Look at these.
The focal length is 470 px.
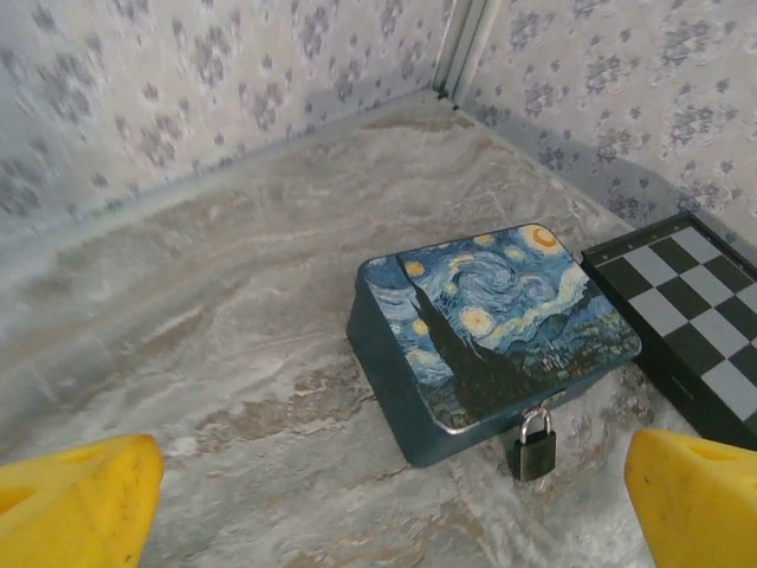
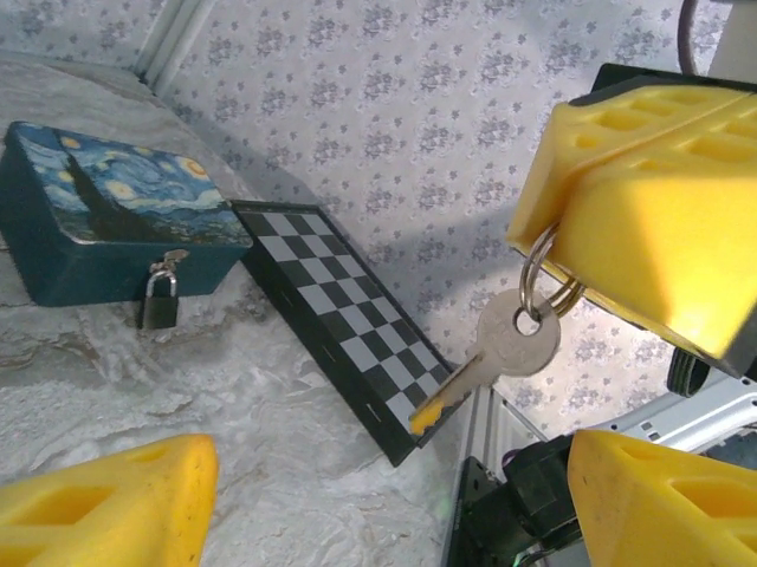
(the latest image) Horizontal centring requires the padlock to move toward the right.
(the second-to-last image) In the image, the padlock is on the right.
